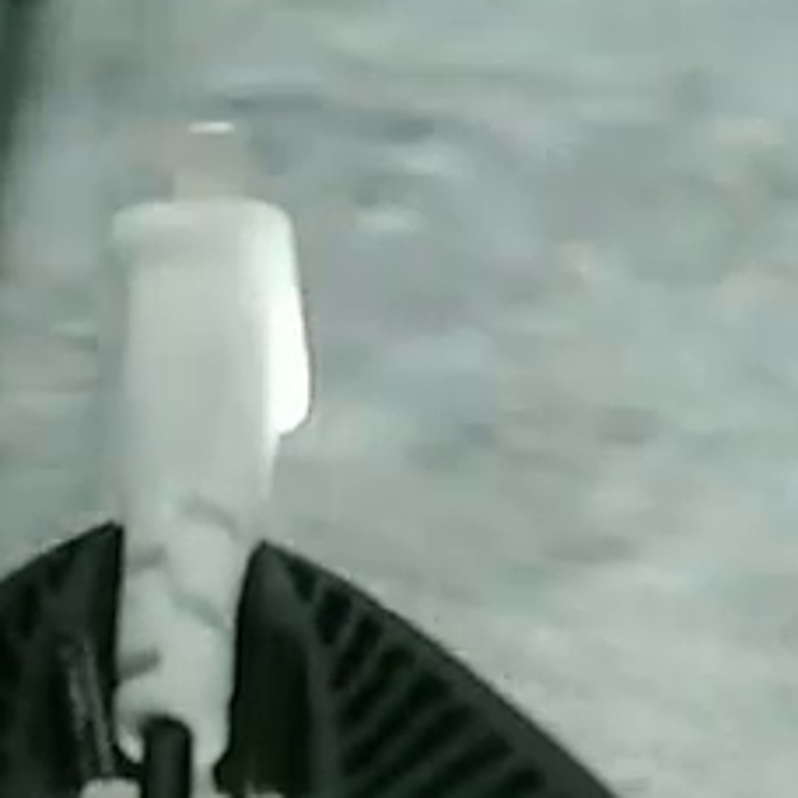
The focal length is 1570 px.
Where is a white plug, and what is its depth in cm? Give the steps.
Pixel: (215, 393)
Edge pixels: (120, 449), (274, 449)
Size in pixels = 274 - 120 = 154 px
Real size ≈ 1.2 cm
Depth = focal length × real size / size in pixels = 1570 × 1.2 / 154 = 12.2 cm
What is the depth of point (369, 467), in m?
0.20
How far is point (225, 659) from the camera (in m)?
0.12
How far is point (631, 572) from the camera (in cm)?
20.3
